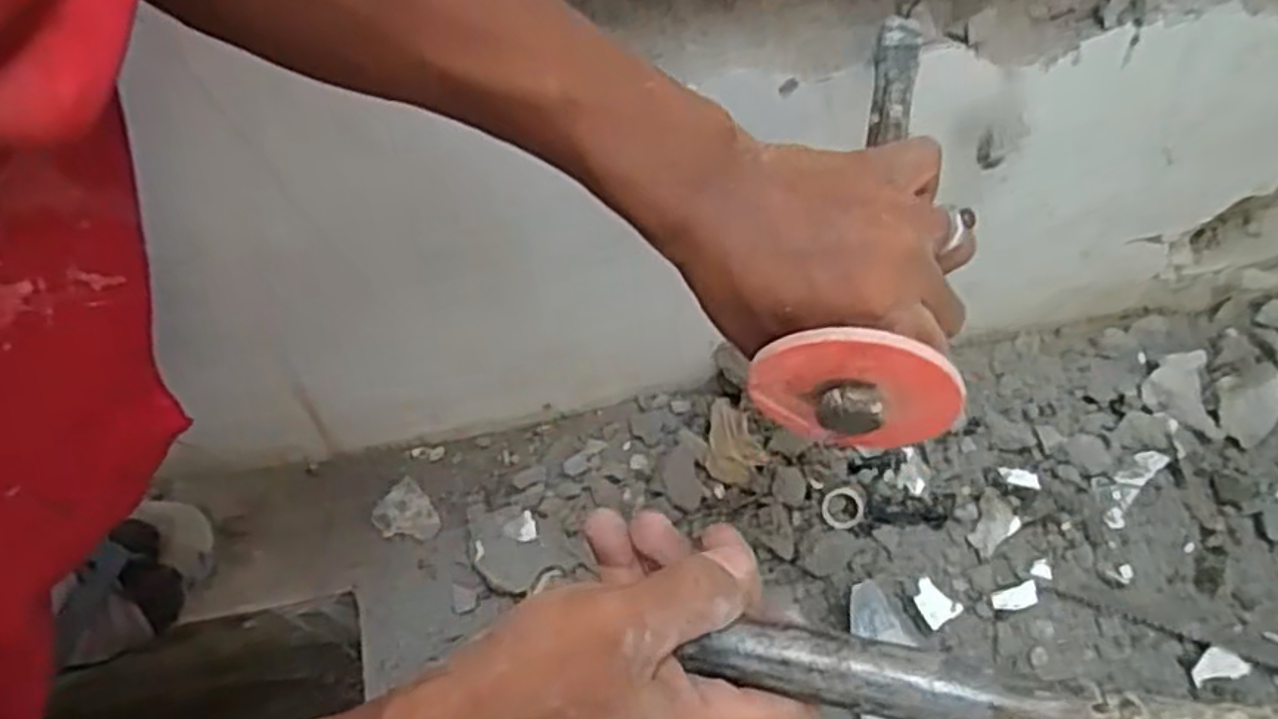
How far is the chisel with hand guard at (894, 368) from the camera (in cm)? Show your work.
Opposite edges: (888, 19), (940, 437)
Physical size ~ 17.4 cm
Size in the image = sqrt((940 - 888)**2 + (437 - 19)**2) = 421 px
Focal length ~ 900 px
Distance from the camera = focal length * physical size / size in the image = 900 * 17.4 / 421 = 37.2 cm
